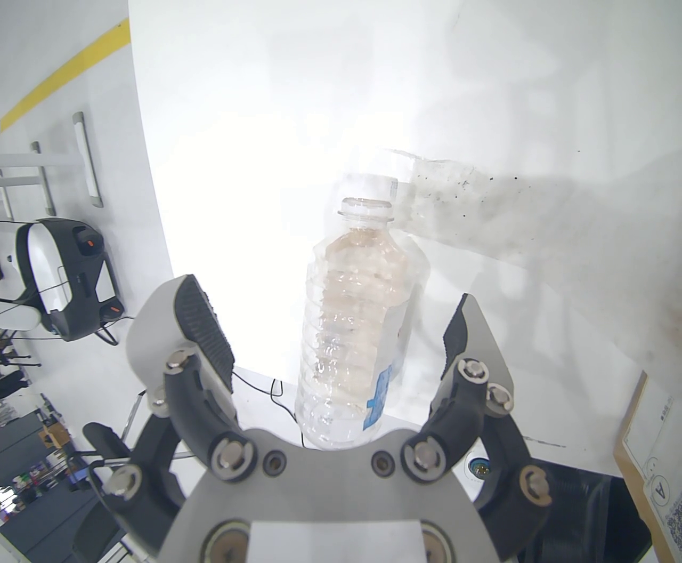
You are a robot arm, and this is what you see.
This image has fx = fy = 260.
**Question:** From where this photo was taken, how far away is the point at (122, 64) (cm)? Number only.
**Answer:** 99.0

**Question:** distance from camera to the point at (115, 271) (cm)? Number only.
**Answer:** 146.0

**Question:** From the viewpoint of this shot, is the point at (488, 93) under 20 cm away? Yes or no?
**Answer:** Yes.

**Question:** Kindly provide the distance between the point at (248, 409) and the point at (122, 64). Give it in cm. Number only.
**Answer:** 173.6

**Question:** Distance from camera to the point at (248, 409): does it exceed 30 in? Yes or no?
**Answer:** Yes.

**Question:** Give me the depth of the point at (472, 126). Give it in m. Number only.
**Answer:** 0.135

